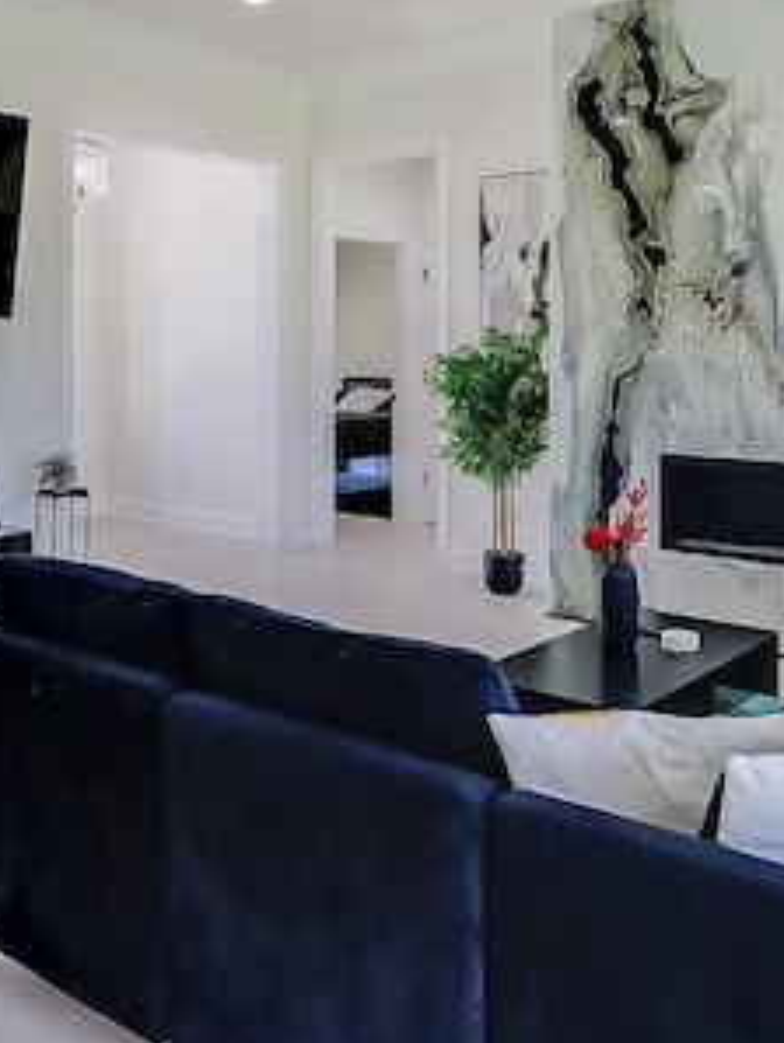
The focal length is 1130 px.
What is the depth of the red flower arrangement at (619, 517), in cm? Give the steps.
Edges: (588, 550), (650, 489)
Real span ≈ 27.8 cm
Span in the image = √((650 - 588)² + (550 - 489)²) = 87 px
Depth = focal length × real span / span in the image = 1130 × 27.8 / 87 = 361.1 cm
